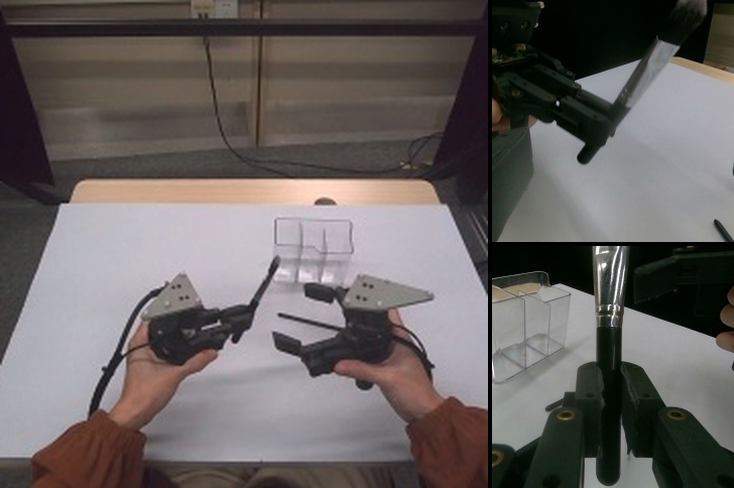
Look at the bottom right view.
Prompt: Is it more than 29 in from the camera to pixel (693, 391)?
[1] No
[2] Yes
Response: [1]

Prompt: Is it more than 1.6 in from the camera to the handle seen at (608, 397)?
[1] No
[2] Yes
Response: [2]

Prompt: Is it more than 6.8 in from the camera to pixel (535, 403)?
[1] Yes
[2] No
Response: [1]

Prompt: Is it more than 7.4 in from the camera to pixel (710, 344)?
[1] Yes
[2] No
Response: [1]

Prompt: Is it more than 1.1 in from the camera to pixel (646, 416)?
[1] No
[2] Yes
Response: [2]

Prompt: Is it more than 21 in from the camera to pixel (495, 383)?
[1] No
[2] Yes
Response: [1]

